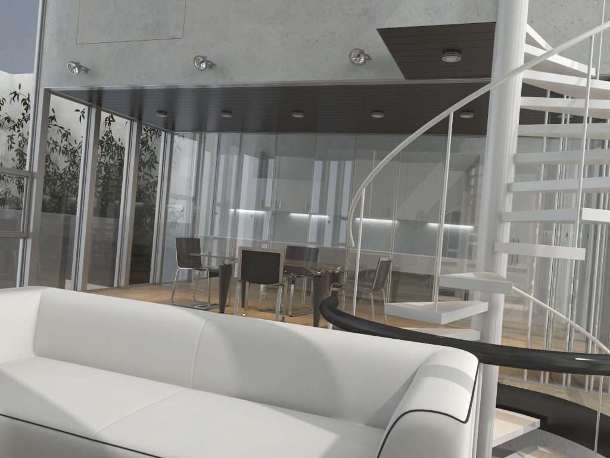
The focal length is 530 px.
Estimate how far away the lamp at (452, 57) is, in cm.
431.1
